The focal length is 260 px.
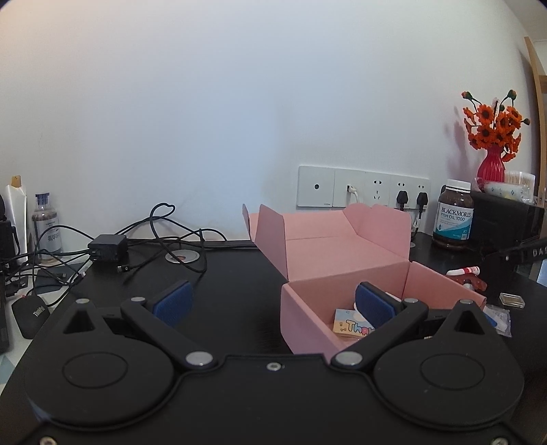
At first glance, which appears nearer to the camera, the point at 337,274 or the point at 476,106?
the point at 337,274

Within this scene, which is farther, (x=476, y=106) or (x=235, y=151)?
(x=476, y=106)

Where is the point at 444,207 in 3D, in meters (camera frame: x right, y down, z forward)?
(0.399, -0.037, 0.501)

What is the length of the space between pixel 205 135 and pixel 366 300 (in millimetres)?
455

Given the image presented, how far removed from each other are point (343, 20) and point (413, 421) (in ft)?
2.427

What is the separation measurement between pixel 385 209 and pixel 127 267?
38.2 cm

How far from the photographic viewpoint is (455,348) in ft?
0.173

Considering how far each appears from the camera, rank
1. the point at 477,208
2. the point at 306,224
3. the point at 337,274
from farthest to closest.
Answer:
the point at 477,208, the point at 306,224, the point at 337,274

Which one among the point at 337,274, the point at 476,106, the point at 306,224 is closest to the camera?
the point at 337,274

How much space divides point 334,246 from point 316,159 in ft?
0.934

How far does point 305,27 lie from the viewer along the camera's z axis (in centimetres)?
47.3

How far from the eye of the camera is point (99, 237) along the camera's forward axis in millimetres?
374

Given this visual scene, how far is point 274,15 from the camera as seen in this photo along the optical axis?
44.8cm

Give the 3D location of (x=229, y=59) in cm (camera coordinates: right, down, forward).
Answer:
(-9.2, -34.5, 45.3)

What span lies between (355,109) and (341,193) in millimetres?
209

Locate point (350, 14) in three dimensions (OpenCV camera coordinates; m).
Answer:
(0.203, -0.554, 0.488)

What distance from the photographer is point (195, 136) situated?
0.473 m

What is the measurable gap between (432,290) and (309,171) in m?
0.375

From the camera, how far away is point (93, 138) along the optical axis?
41.1cm

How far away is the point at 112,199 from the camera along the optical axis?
0.451 metres

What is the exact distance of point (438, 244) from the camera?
52.2 centimetres

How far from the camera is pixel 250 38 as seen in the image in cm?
45.2
